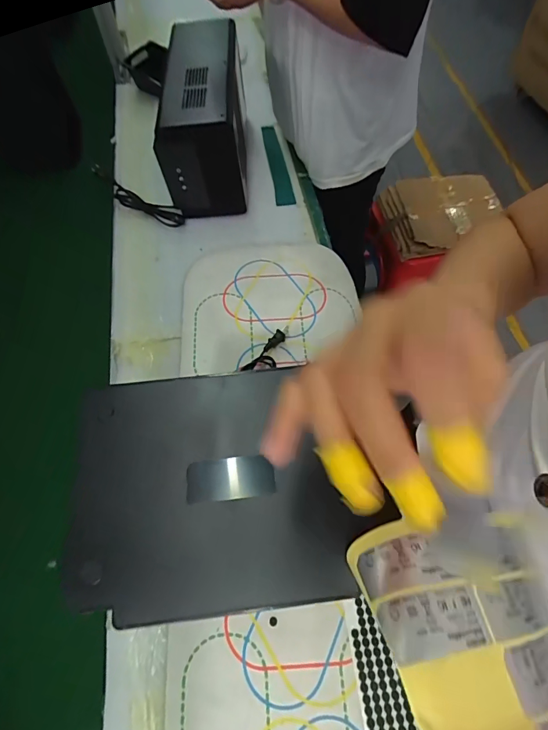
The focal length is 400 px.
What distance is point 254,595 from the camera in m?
0.219

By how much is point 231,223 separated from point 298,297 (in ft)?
0.736

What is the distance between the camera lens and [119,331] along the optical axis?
0.695 m

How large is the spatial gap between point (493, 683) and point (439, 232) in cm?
107.7

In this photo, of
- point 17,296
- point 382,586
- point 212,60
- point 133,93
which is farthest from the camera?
point 133,93

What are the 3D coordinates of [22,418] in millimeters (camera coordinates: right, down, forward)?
(-415, 88, 656)

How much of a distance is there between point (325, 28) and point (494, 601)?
0.787 metres

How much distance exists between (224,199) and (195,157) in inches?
3.99

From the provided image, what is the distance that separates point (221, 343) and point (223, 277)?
150mm

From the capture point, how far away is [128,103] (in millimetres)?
1007

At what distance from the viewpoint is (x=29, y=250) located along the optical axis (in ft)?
1.999

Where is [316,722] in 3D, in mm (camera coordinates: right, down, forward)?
(49, 414, 459)

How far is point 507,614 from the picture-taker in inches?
7.47

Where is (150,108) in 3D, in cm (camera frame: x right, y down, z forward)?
(-30.4, -63.1, 97.4)

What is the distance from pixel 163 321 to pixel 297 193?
410 mm

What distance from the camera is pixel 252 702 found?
0.468 m

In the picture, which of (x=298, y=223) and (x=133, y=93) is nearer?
(x=298, y=223)

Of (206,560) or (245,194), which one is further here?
(245,194)

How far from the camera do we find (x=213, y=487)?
24.2 centimetres

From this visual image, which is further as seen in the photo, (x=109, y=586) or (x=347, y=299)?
(x=347, y=299)

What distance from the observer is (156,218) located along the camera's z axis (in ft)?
2.665

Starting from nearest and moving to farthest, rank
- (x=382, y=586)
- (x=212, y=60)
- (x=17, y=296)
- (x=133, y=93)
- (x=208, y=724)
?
1. (x=382, y=586)
2. (x=208, y=724)
3. (x=17, y=296)
4. (x=212, y=60)
5. (x=133, y=93)

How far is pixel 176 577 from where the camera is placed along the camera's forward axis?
22.1cm
